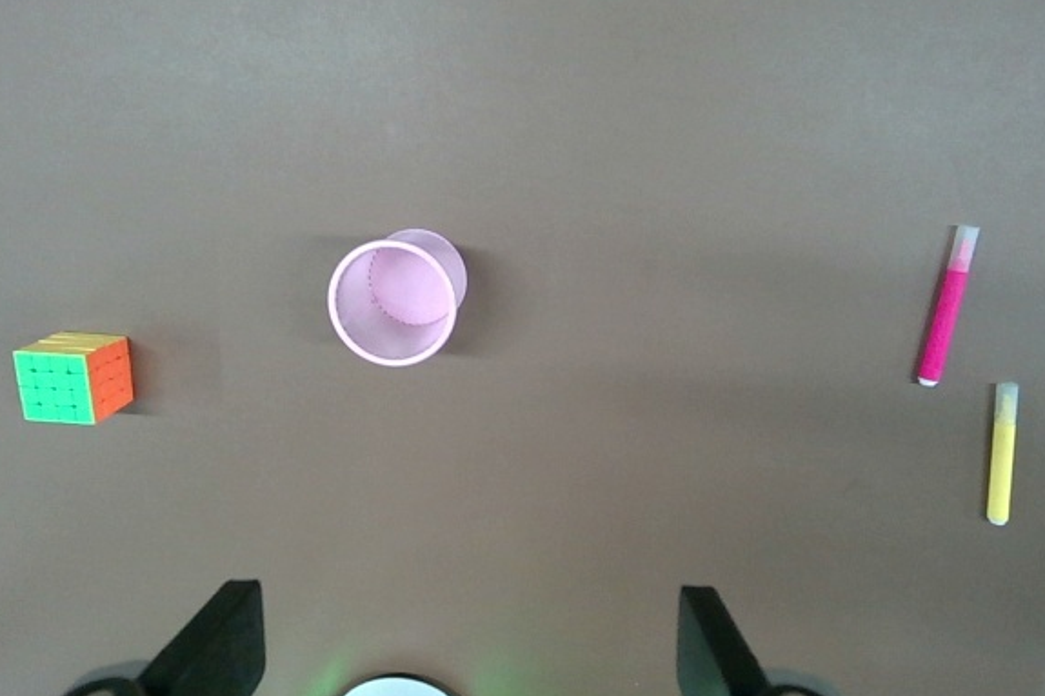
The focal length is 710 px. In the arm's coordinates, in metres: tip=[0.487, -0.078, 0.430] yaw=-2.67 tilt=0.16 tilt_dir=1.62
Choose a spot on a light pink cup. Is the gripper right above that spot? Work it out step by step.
Light pink cup: at (398, 286)
Going straight down, the gripper lands at: (537, 314)
Gap right in the image ≈ -0.113 m
Gap up in the image ≈ 0.027 m
Image right, in the arm's axes = (cos(yaw), sin(yaw)) = (cos(-2.67), sin(-2.67)) = (-0.891, -0.454)
Image up, in the arm's axes = (-sin(yaw), cos(yaw)) = (0.454, -0.891)
Move = gap right × image right + gap up × image up = -0.113 × (-0.891, -0.454) + 0.027 × (0.454, -0.891) = (0.113, 0.027) m
New position = tip + move = (0.487, -0.078) + (0.113, 0.027) = (0.600, -0.051) m
Length of the move = √(0.113² + 0.027²) = 0.116 m
Lined up (within 0.02 m)? 0.116 ≥ 0.02, so no
